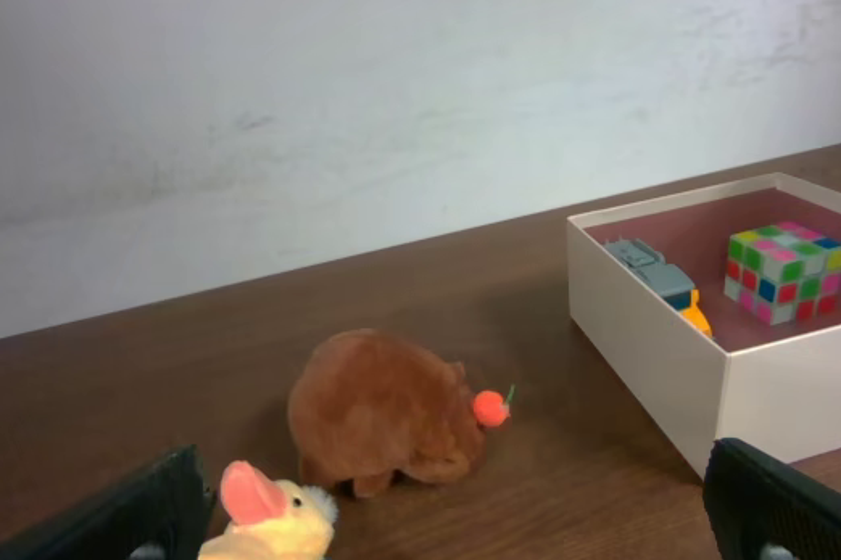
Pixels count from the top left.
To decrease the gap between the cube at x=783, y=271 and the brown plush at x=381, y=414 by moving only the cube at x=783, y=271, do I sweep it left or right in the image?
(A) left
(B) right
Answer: A
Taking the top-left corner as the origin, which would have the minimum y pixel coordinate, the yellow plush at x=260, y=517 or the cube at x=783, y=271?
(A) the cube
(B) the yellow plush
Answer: A
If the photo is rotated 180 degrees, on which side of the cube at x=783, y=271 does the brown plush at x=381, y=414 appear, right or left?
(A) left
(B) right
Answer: B
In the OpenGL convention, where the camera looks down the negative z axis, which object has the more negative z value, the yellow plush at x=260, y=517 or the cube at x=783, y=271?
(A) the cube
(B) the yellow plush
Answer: A
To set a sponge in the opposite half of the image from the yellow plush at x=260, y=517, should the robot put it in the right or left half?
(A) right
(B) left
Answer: A
